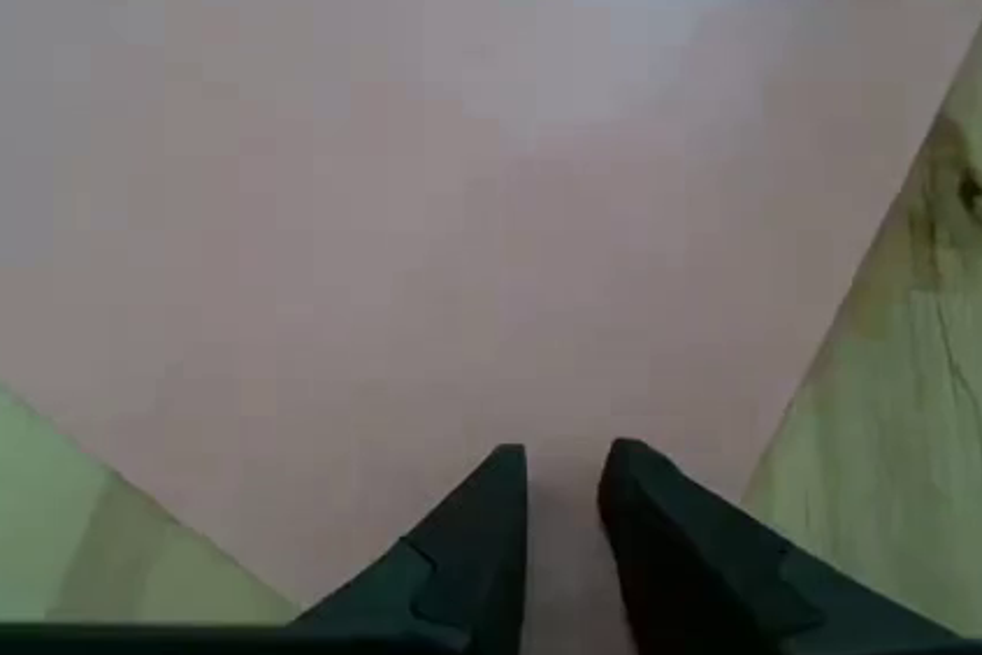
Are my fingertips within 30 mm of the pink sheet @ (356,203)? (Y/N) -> N
